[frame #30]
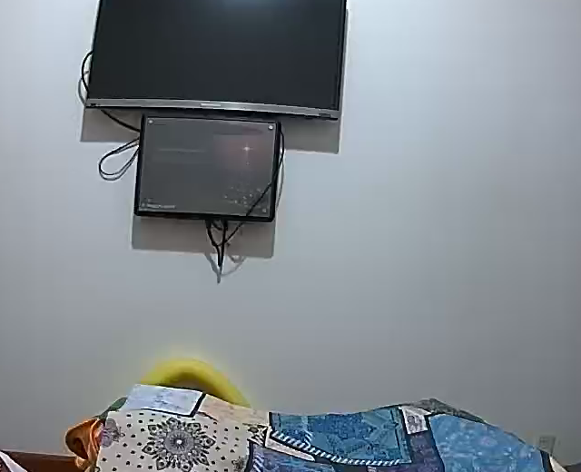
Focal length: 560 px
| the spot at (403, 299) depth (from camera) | 5.5 feet |
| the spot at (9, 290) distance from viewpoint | 5.1 feet |
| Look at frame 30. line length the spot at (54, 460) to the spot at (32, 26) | 4.3 feet |
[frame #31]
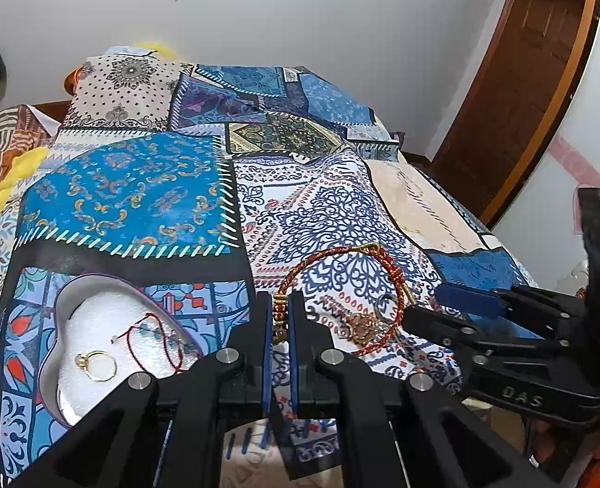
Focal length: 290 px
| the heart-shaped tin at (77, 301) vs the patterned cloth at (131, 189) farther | the patterned cloth |
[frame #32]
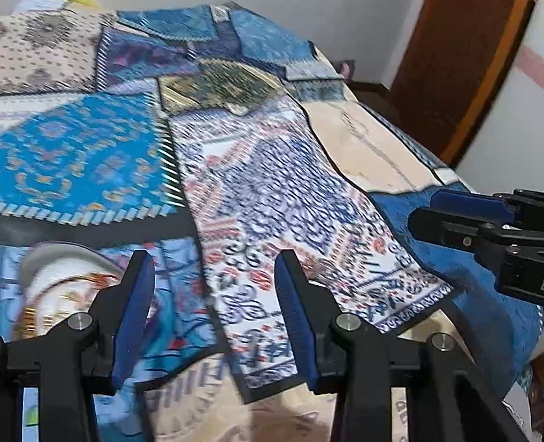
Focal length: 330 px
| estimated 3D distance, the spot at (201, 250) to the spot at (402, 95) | 7.2 feet |
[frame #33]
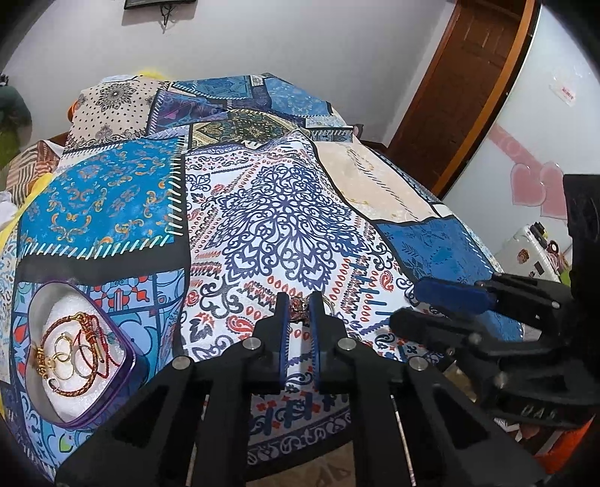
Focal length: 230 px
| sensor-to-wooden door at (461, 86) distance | 3.7 feet |
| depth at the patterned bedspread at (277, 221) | 0.5 feet |
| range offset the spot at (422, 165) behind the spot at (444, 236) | 4.6 feet |
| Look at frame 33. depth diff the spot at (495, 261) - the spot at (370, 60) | -3.3 feet |
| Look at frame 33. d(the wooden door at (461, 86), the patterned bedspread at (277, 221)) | 6.4 feet |
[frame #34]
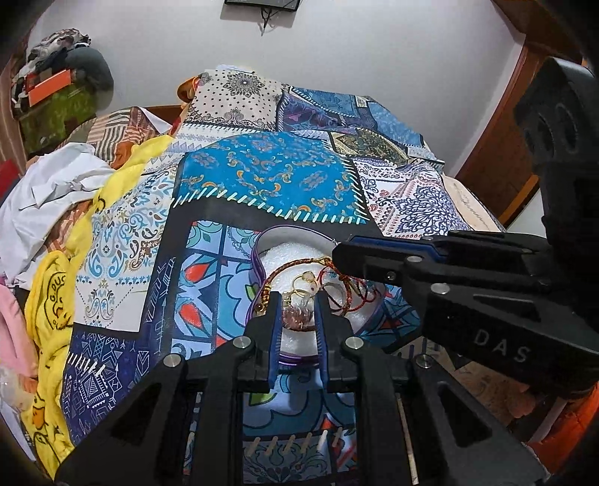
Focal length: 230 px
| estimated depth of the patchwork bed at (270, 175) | 0.9 feet |
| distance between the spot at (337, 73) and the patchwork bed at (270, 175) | 4.4 feet |
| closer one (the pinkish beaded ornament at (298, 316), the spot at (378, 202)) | the pinkish beaded ornament at (298, 316) |
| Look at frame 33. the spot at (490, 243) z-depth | 2.8 feet |
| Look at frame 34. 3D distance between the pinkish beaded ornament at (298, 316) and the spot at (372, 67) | 5.3 feet |
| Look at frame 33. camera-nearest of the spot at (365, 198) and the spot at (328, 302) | the spot at (328, 302) |
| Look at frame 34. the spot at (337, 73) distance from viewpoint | 3.8 feet |
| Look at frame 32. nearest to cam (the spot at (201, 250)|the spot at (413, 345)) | the spot at (413, 345) |
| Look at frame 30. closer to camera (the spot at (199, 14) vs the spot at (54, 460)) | the spot at (54, 460) |
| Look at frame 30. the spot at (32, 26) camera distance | 5.1 feet |
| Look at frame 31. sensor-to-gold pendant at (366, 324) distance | 0.6 feet |
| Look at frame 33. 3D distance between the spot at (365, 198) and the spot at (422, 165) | 5.8 feet |
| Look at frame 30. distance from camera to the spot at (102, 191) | 5.2 feet |
